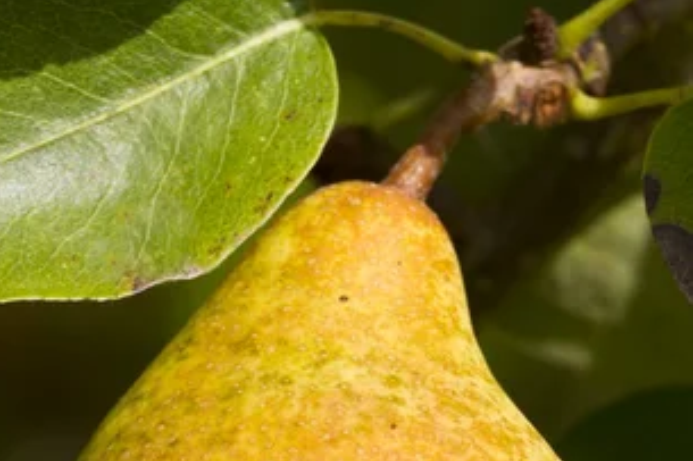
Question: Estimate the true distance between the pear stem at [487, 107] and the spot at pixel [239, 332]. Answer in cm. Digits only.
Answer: 4.2

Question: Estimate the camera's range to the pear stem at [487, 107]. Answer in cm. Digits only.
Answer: 33.1

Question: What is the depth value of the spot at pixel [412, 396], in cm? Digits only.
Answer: 30.5

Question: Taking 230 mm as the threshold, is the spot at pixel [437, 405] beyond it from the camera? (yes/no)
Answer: yes

